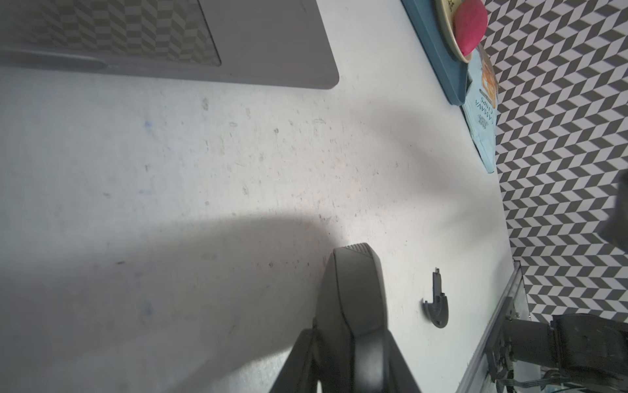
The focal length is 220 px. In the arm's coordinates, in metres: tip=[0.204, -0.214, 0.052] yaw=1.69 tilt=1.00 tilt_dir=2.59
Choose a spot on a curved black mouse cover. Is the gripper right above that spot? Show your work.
Curved black mouse cover: pixel (436, 303)
Spot straight below the gripper: (324, 328)
Gap right in the image ≈ 0.184 m
Gap up in the image ≈ -0.012 m (measured in the arm's xy plane; from this camera angle, the point appears above the landing spot)
Image right, in the arm's axes = (cos(yaw), sin(yaw)) = (cos(1.69), sin(1.69)) = (-0.119, 0.993)
Image up, in the arm's axes = (-sin(yaw), cos(yaw)) = (-0.993, -0.119)
Move = gap right · image right + gap up · image up = 0.184 · (-0.119, 0.993) + (-0.012) · (-0.993, -0.119) = (-0.010, 0.184) m
Target = tip + move = (0.204, -0.214) + (-0.010, 0.184) = (0.194, -0.030) m
Length of the move = √((-0.010)² + 0.184²) = 0.184 m
Lined up (within 0.02 m)? 0.184 ≥ 0.02, so no
